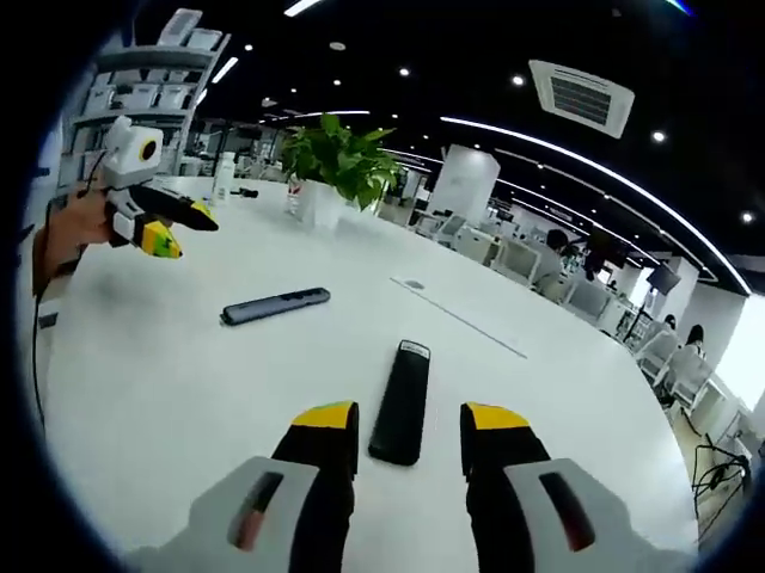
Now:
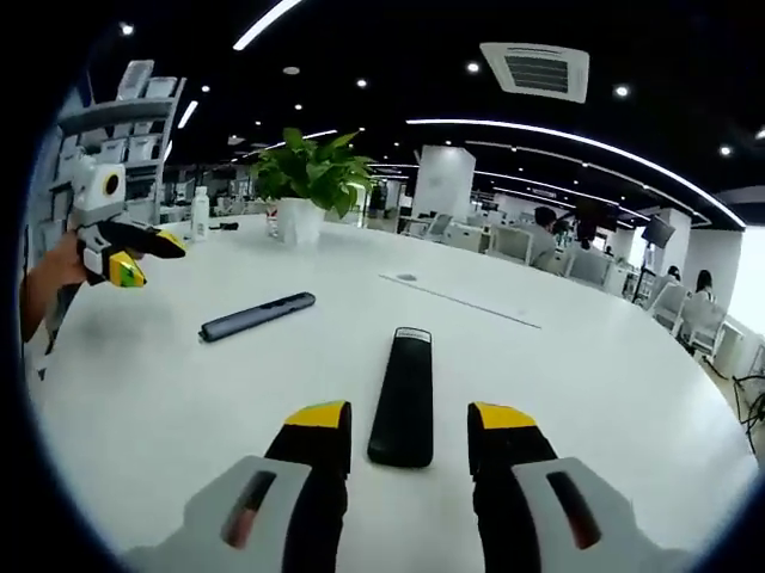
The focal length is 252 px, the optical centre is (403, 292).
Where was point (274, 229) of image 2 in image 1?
[293, 207]
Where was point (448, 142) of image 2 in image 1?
[477, 146]
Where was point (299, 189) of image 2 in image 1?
[327, 175]
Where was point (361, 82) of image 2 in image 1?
[404, 71]
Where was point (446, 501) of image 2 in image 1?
[423, 497]
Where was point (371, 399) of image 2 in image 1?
[373, 406]
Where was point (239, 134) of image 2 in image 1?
[273, 97]
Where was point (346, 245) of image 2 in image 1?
[361, 236]
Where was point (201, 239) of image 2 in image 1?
[221, 203]
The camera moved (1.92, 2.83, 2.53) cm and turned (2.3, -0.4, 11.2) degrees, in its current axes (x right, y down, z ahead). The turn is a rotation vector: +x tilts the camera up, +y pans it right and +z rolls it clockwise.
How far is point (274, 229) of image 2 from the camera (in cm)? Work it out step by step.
Match in image 1: (293, 207)
Lens distortion: too large to triangulate
Depth ~ 72.7 cm
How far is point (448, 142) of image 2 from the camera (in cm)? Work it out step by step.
Match in image 1: (477, 146)
Lens distortion: too large to triangulate
Depth ~ 507.0 cm
